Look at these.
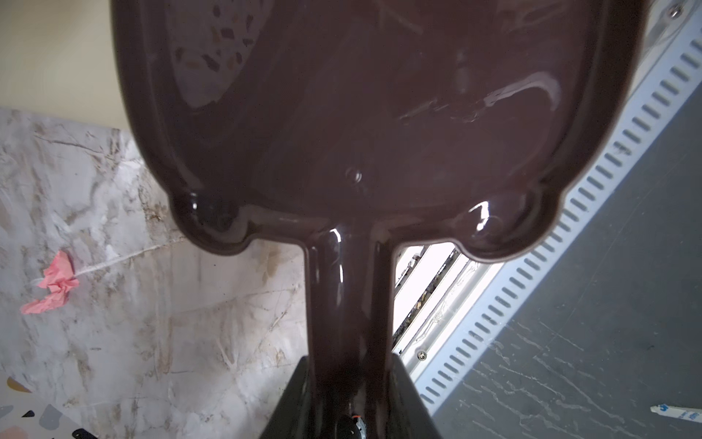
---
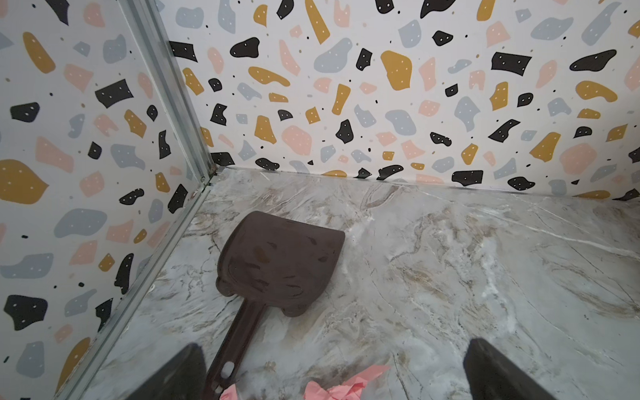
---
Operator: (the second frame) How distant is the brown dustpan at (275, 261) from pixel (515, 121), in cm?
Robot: roughly 43.5 cm
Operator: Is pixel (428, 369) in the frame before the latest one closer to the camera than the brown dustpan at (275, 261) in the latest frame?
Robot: yes
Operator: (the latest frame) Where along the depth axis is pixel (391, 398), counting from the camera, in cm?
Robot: roughly 26.7 cm
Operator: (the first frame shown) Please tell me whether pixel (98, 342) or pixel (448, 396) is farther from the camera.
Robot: pixel (98, 342)
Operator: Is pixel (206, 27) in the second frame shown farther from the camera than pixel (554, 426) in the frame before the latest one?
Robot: yes
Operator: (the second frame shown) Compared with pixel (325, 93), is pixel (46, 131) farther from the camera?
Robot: no
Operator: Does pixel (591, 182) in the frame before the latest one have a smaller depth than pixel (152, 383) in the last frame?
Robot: no
